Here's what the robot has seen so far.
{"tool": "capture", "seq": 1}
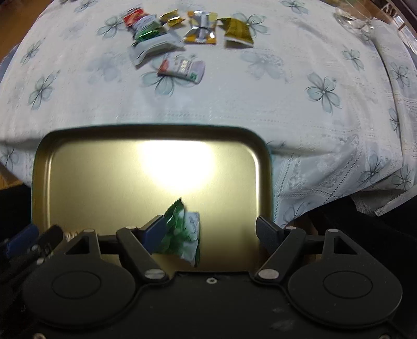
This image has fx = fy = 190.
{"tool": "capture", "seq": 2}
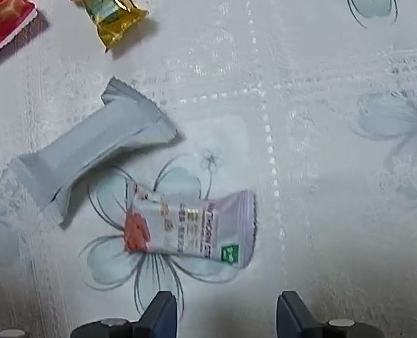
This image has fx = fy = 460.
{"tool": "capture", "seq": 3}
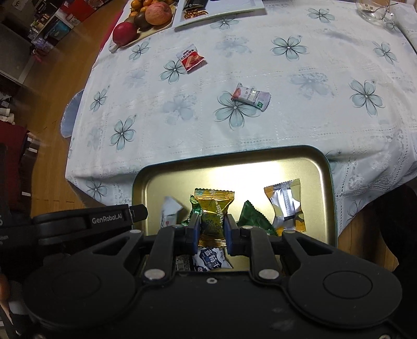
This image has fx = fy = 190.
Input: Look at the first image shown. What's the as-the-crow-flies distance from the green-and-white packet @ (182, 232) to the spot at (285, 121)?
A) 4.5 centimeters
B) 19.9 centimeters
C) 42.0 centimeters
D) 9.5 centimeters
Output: B)
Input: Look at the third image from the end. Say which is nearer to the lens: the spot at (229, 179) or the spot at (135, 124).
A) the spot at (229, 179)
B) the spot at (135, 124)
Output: B)
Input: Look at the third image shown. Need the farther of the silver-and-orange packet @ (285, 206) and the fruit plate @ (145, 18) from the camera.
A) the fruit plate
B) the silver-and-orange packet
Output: A)
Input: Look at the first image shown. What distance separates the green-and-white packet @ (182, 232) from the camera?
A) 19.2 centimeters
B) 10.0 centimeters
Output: A)
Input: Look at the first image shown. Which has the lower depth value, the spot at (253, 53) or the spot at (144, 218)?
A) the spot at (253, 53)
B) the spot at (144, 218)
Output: B)
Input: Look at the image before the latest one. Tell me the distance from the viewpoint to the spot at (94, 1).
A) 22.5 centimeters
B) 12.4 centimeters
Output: A)
